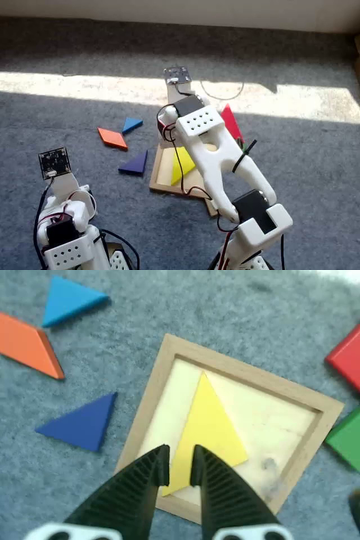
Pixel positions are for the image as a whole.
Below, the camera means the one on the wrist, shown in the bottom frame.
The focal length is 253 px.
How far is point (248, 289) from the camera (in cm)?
15.5
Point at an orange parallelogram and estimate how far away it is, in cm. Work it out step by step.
Location: (28, 346)
Endpoints: (23, 364), (39, 329)
Span in pixels = √((39 - 23)² + (364 - 329)²) = 38 px
Real span ≈ 2.5 cm
Distance = focal length · real span / span in pixels = 253 · 2.5 / 38 = 16.6 cm
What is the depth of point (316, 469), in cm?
18.3
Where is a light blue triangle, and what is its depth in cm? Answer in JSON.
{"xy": [68, 299], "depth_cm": 15.3}
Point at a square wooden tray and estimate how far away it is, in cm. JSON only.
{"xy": [253, 378], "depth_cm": 15.9}
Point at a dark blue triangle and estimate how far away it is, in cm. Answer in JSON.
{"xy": [85, 424], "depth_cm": 17.4}
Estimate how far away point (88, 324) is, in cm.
16.6
